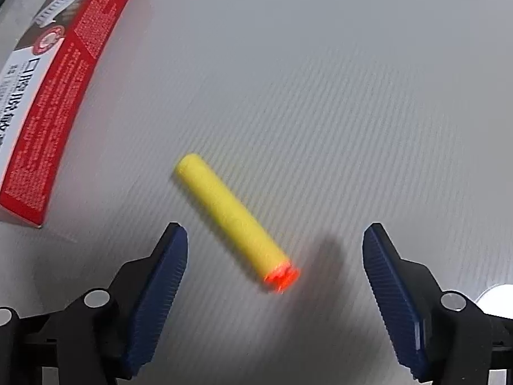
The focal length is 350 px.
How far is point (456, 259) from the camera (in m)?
0.12
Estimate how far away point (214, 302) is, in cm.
13.0
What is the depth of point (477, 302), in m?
0.12
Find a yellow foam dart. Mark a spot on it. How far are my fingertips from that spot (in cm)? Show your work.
Where the fingertips would meet: at (275, 247), depth: about 12.9 cm
Yellow foam dart: at (235, 215), depth: about 13.4 cm
Forward = object depth - fingertip depth = 13.4 - 12.9 = 0.5 cm
Right of the fingertips: about -1.6 cm
Down from the fingertips: about -1.2 cm
Straight-line distance = sqrt(forward^2 + right^2 + down^2) = sqrt(0.5^2 + (-1.6)^2 + (-1.2)^2) = 2.1 cm
